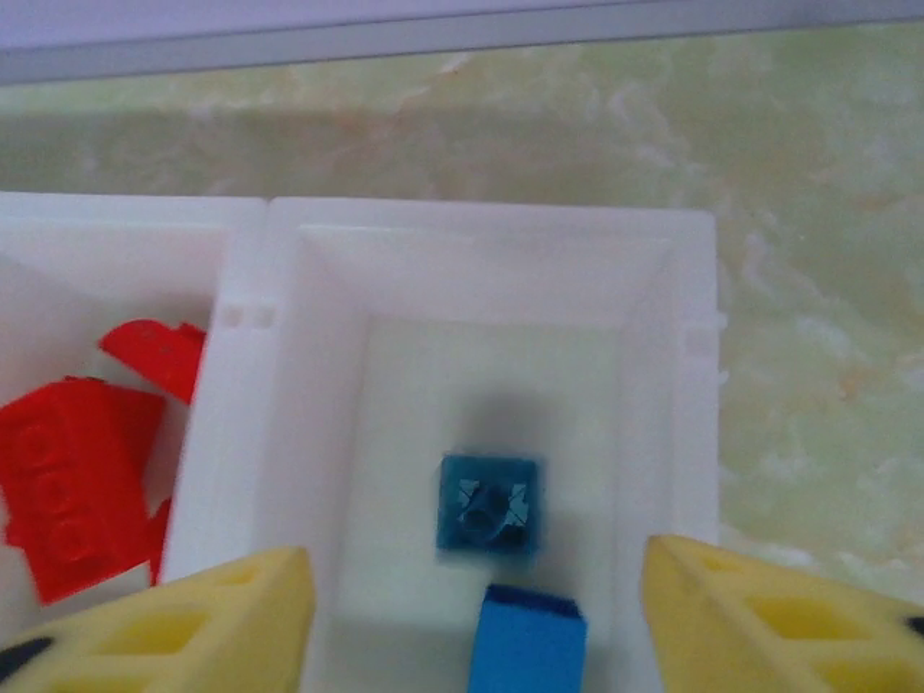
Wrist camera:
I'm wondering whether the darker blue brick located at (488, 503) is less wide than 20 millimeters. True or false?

false

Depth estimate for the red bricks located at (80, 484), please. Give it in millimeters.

It's about 175 millimeters away.

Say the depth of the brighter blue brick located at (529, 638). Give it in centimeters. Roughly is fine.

Close to 16 centimeters.

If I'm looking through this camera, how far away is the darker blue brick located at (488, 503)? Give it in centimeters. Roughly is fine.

The darker blue brick located at (488, 503) sits about 18 centimeters away.

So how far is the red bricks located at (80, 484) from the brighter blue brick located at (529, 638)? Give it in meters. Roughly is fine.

Straight line: 0.15 meters.

